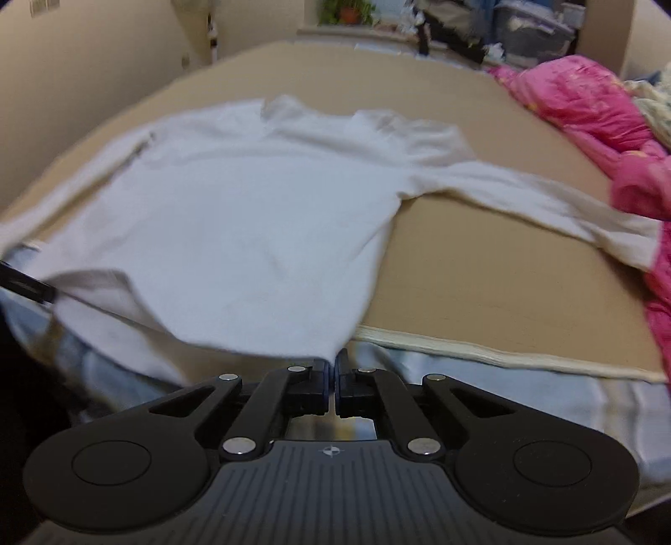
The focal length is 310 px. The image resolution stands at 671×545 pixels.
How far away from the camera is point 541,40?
1455mm

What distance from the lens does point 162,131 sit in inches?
17.78

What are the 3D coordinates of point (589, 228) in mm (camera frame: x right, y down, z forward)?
(457, -91, 433)

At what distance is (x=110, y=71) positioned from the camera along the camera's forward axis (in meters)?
1.33

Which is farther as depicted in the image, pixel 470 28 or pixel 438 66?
pixel 470 28

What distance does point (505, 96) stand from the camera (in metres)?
1.06

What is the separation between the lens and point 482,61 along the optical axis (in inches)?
67.41

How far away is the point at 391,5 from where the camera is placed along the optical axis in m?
2.03

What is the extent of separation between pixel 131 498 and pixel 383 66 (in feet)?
4.58

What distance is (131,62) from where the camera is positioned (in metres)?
1.46

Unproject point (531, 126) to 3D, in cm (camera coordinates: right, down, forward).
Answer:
(65.8, -50.4, 83.1)

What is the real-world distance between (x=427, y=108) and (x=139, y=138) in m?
0.70

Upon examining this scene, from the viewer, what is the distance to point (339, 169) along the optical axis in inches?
16.89

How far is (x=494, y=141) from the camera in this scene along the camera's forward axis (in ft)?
2.21

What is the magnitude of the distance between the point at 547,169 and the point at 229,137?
70.5 cm

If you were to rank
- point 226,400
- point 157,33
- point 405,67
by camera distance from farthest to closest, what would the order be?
point 157,33
point 405,67
point 226,400

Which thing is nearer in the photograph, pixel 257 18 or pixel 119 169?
pixel 119 169

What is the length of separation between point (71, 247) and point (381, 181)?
408 millimetres

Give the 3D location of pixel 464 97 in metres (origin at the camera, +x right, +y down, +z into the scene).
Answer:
(0.452, -0.622, 0.913)

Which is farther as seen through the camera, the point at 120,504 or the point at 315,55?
the point at 315,55

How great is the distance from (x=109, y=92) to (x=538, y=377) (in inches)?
92.65

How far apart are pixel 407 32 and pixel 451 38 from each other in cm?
31.9

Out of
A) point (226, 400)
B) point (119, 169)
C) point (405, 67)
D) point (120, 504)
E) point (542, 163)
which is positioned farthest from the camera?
point (405, 67)
